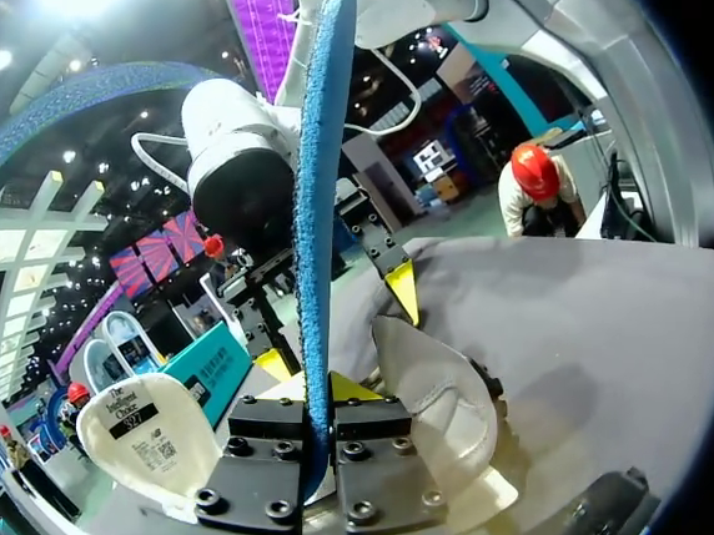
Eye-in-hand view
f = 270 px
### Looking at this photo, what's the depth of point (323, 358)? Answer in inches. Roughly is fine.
Around 3 inches.

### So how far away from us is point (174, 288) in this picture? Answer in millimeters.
Around 5873 millimeters.

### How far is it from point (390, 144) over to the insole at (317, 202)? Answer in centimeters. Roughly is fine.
Around 653 centimeters.

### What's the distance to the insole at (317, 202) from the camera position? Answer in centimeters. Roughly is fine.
Around 7 centimeters.

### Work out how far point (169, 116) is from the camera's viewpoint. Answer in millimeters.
Around 3439 millimeters.

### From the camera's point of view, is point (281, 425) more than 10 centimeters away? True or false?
False.

